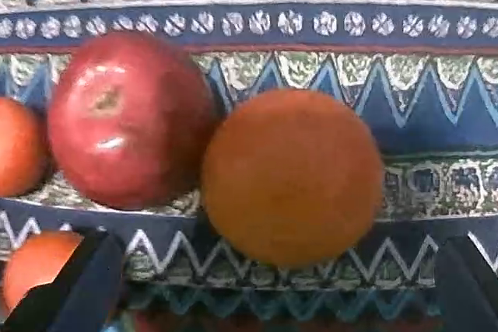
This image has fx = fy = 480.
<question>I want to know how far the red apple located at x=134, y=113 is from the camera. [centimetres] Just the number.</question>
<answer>16.1</answer>
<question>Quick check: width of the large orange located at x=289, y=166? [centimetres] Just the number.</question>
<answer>6.3</answer>
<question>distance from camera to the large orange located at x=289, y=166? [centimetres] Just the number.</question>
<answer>15.6</answer>
